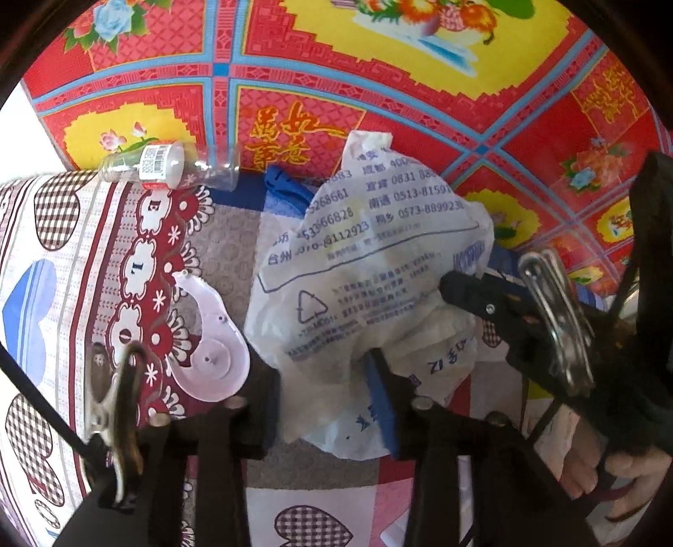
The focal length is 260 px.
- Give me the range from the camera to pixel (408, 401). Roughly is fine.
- Roughly 0.08 meters.
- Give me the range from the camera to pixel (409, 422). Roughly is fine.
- Roughly 0.07 meters.
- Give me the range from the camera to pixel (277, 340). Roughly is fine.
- Roughly 0.10 meters.
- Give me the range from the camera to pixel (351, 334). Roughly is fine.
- Roughly 0.11 meters.
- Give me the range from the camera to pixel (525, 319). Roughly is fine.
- Roughly 0.09 meters.
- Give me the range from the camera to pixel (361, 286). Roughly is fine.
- Roughly 0.11 meters.
